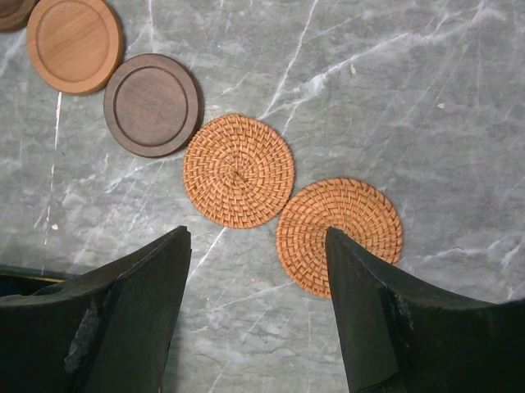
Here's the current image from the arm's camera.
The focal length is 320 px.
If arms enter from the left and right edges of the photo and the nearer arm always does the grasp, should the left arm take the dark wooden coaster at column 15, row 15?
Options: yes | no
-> yes
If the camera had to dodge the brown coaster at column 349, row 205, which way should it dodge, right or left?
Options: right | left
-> left
